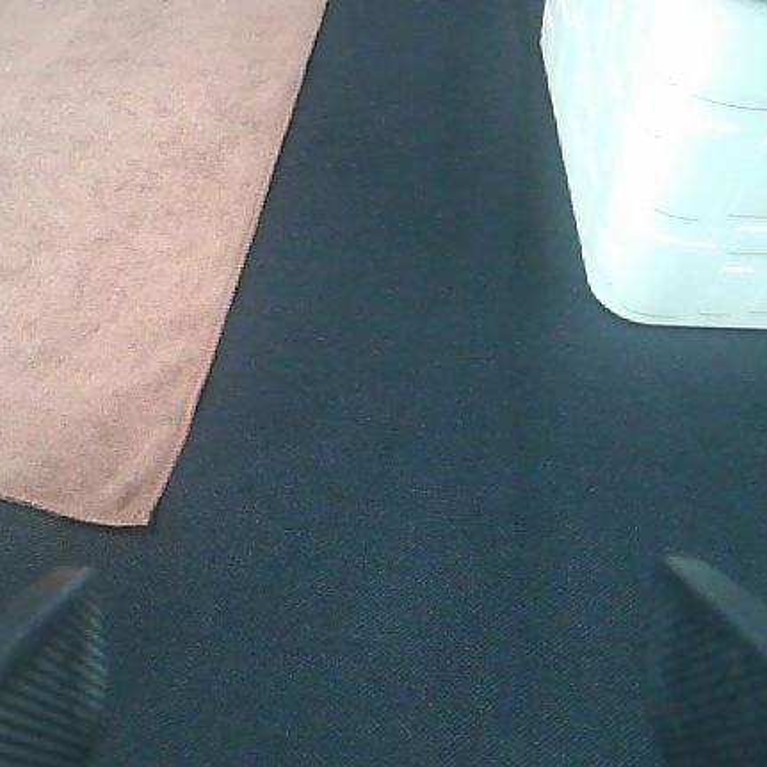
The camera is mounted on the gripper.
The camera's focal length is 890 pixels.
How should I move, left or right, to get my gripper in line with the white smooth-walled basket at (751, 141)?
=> right
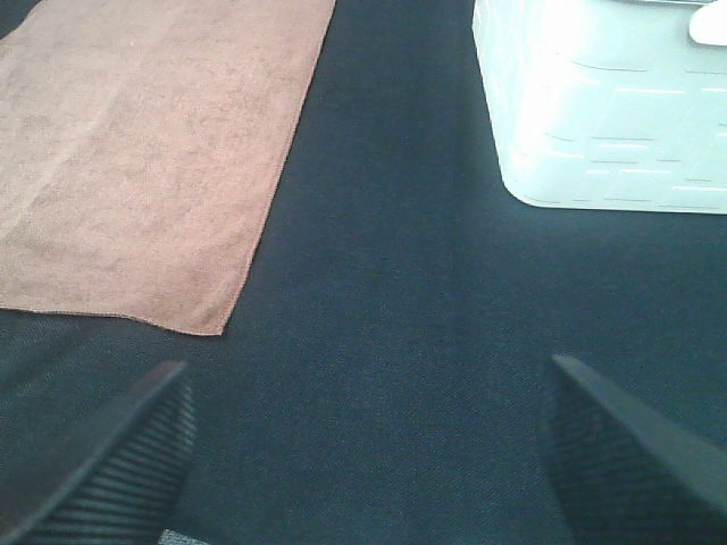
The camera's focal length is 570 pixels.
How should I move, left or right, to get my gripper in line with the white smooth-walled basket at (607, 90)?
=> right
